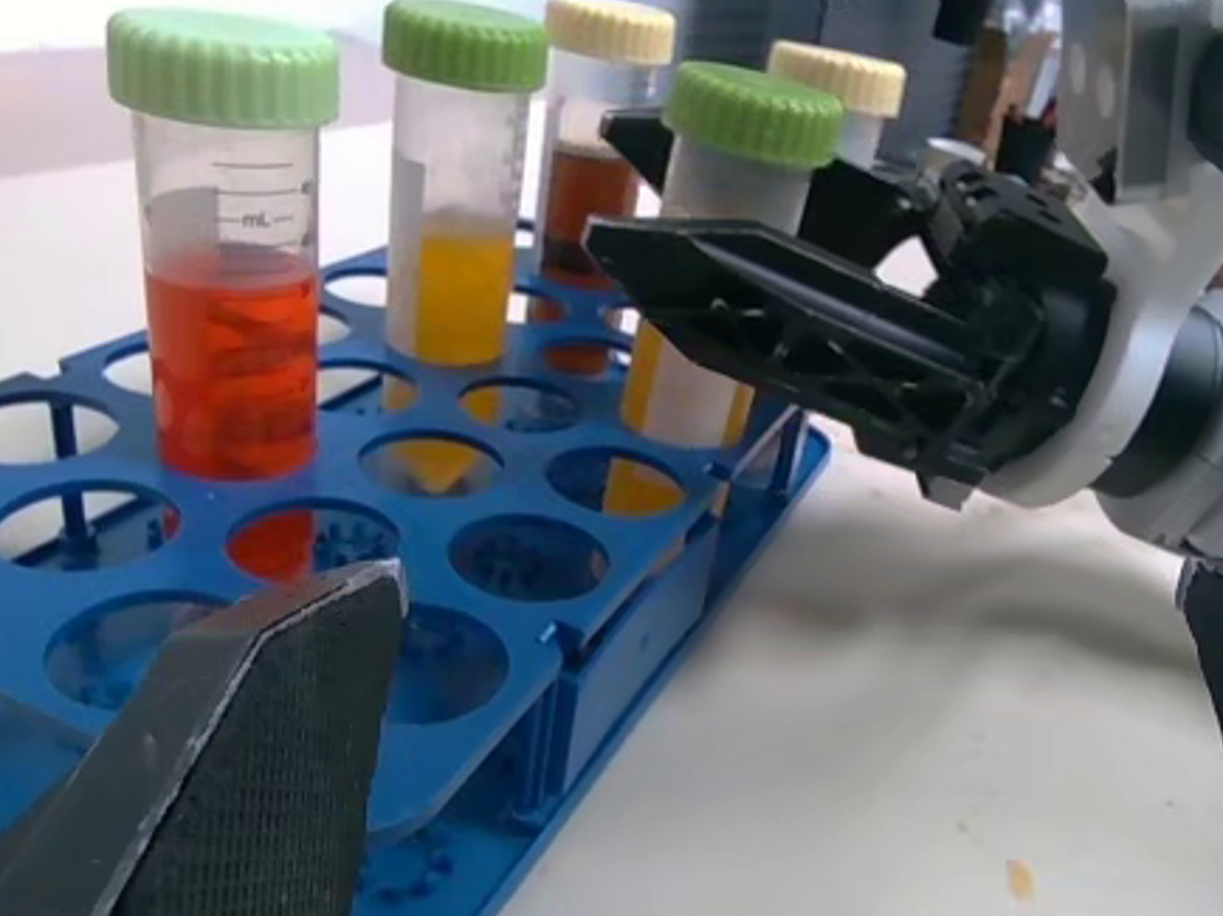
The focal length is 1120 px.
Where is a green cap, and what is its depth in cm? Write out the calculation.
Pixel: (212, 69)
Edge pixels: (108, 59), (335, 80)
Size in pixels = sqrt((335 - 108)^2 + (80 - 59)^2) = 228 px
Real size: about 3.3 cm
Depth = focal length * real size / size in pixels = 1120 * 3.3 / 228 = 16.2 cm
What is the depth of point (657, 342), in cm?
23.0
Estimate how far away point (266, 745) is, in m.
0.072
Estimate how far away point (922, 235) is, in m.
0.263
